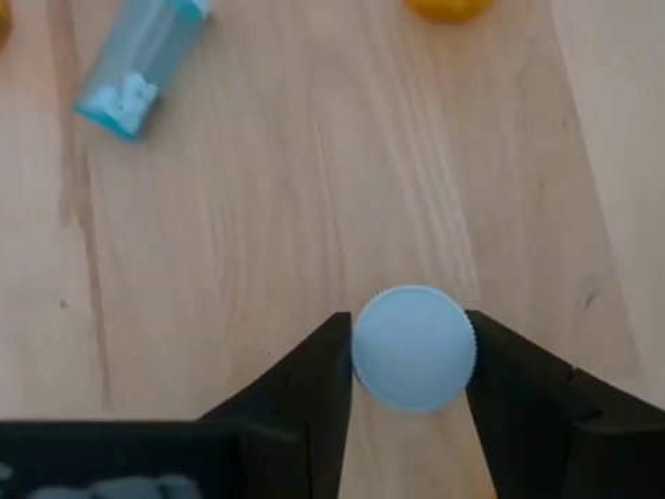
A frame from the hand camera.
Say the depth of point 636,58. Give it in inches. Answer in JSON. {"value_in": 6.2}
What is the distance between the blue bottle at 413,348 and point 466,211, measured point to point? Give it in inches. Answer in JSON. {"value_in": 3.1}
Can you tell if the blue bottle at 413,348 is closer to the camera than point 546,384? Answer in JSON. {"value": false}
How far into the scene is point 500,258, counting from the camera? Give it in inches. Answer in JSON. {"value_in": 6.1}
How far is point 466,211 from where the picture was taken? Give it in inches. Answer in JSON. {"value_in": 6.3}
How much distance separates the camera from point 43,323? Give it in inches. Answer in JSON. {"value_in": 6.9}
